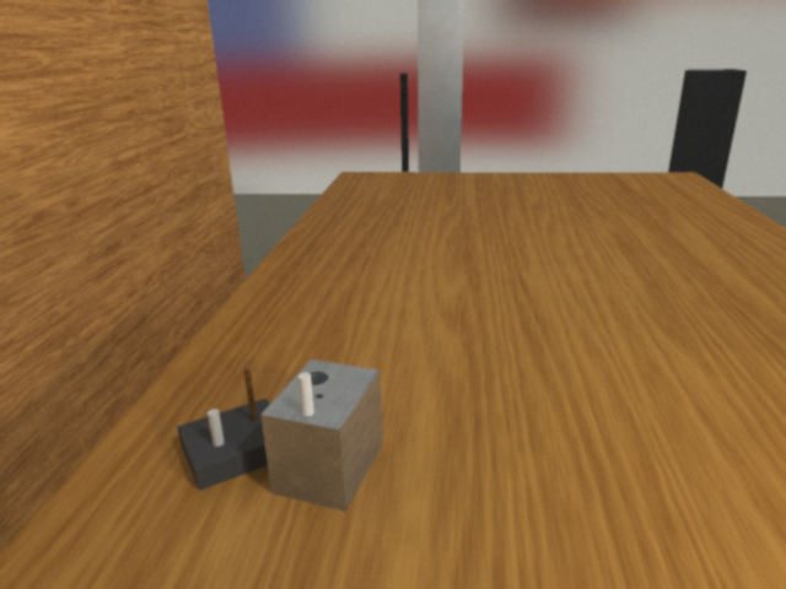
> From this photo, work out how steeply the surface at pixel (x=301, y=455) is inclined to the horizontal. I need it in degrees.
90
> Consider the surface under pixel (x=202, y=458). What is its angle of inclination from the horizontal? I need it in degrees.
0
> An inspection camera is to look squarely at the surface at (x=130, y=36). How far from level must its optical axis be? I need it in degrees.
0
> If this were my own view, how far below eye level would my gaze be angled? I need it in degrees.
24
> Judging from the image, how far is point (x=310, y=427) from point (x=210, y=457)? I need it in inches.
4.1
